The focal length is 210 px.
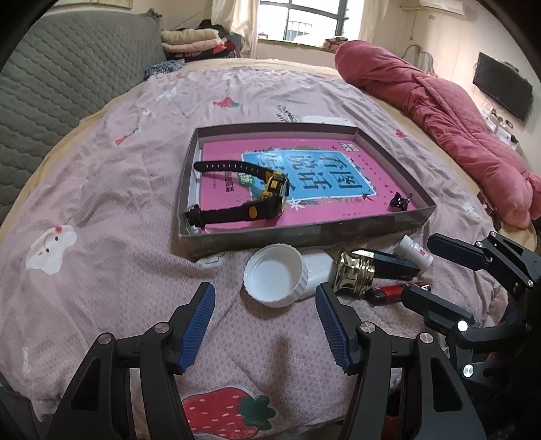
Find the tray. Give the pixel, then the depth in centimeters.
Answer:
(304, 234), 18.0 centimeters

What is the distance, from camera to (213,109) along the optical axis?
422mm

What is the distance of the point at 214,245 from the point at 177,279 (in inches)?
1.66

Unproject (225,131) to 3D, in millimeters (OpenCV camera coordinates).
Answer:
(-68, -163, 307)

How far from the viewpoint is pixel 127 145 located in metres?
0.289

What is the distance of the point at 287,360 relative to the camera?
135 millimetres

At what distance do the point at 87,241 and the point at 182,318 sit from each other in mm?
186

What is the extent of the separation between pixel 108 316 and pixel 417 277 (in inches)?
12.30

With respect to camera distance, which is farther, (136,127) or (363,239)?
(136,127)

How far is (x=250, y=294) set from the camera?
0.154m

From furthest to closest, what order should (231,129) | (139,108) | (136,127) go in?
(139,108), (136,127), (231,129)

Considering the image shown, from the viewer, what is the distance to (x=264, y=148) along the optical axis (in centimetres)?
30.7

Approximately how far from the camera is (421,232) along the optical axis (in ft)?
0.743

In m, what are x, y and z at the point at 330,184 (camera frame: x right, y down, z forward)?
(0.083, -0.062, 0.258)

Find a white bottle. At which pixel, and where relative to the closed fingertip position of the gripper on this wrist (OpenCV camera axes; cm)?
(281, 276), offset (1.1, -0.1, 2.4)

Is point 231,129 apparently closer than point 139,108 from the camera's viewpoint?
Yes

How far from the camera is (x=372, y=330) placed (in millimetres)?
70

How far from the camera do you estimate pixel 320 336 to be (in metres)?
0.149

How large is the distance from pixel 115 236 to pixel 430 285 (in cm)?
34.2
